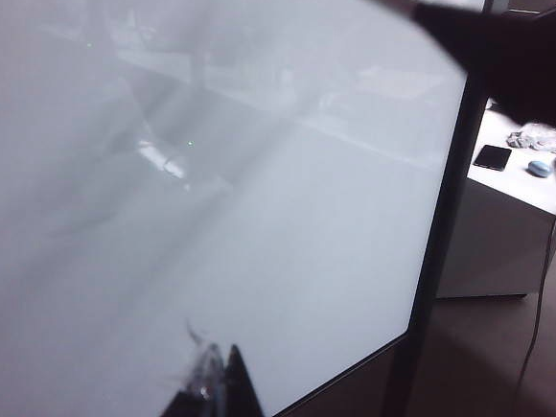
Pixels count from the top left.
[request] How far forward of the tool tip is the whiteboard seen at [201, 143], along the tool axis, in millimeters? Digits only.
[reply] 252
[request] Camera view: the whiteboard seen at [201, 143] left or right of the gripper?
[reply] left
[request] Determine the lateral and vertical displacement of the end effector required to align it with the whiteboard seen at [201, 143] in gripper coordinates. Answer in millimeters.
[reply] 42 left, then 56 down
